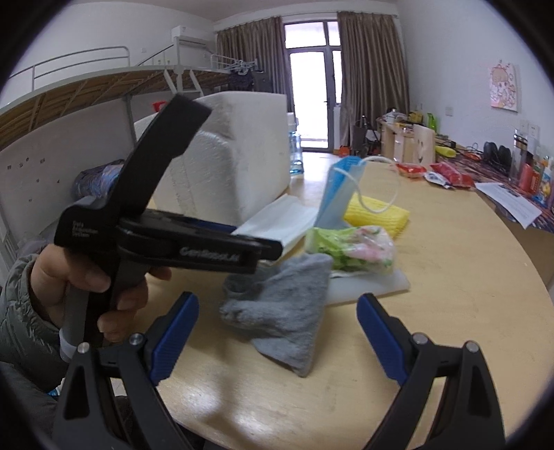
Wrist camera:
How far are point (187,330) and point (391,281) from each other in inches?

6.3

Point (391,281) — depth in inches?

6.4

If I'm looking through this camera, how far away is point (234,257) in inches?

4.8

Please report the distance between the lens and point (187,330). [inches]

3.7

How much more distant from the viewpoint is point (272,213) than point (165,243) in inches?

7.0

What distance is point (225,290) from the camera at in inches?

6.4

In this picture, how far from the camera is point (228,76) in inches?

91.9

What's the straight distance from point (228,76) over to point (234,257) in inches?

127.9

